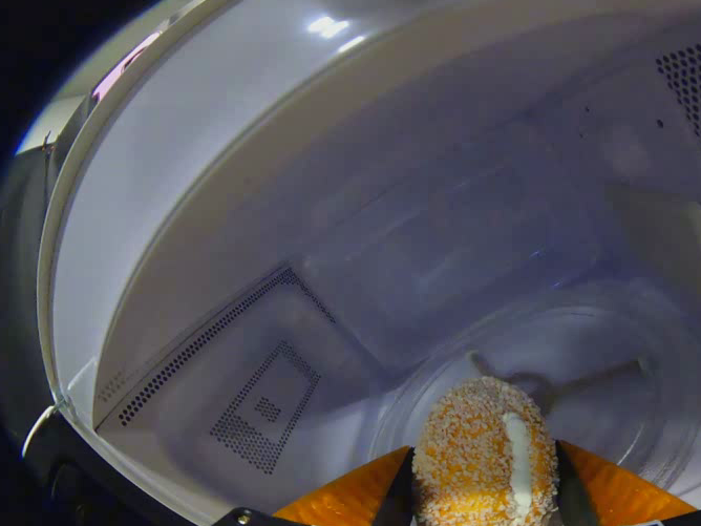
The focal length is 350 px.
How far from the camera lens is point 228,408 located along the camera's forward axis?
0.210m

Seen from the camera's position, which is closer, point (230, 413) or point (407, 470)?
point (407, 470)

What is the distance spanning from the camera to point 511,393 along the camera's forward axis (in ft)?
0.353

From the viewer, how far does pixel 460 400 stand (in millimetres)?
116

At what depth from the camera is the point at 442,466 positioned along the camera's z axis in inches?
3.80

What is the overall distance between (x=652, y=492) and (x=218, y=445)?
229 millimetres

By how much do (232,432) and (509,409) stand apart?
18.7 centimetres

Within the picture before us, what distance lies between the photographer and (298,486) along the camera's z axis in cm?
19.0

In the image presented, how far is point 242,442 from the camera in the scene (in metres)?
0.197

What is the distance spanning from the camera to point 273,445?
21.3 centimetres

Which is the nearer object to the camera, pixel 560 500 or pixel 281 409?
pixel 560 500

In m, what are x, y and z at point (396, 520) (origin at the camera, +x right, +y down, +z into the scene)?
(0.005, 0.091, 0.078)

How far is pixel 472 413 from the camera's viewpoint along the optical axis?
0.352ft

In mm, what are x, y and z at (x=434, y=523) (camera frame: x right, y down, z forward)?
(19, 103, 83)

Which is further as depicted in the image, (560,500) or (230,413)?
(230,413)

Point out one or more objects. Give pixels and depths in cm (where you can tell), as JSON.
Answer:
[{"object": "crumb-coated food", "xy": [483, 474], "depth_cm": 8.5}, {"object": "glass turntable", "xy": [627, 408]}]

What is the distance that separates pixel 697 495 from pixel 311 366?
30.8cm

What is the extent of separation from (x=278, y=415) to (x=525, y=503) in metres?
0.208
